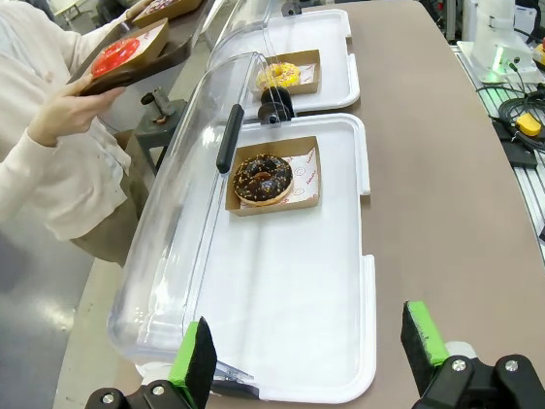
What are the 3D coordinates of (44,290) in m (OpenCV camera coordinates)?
(-1.324, 0.488, 1.695)

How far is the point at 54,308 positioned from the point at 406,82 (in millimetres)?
1918

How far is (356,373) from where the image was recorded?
355mm

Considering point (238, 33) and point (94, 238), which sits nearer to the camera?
point (238, 33)

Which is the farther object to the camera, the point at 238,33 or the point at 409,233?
the point at 238,33

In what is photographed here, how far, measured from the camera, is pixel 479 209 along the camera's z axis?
1.475 feet

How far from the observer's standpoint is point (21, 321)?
62.93 inches

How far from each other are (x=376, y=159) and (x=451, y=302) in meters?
0.256

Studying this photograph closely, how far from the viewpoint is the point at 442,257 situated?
423mm

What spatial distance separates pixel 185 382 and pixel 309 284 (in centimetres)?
35.2

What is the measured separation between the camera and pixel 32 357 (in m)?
1.437

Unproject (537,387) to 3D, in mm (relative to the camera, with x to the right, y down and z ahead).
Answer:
(75, 51, 69)

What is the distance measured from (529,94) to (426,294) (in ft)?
2.301

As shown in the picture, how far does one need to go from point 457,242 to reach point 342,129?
0.885 feet

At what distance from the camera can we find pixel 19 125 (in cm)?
51.6

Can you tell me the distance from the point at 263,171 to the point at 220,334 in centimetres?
25.2

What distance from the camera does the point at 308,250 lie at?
1.547 ft

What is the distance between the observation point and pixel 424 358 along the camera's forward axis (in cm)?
10.1

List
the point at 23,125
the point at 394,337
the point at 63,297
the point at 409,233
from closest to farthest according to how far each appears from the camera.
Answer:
1. the point at 394,337
2. the point at 409,233
3. the point at 23,125
4. the point at 63,297

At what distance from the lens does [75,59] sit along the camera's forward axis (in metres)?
0.650

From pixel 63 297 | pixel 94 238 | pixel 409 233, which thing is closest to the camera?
pixel 409 233

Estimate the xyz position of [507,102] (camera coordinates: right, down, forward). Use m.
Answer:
(0.605, -0.268, 0.740)

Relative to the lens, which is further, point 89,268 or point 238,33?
point 89,268
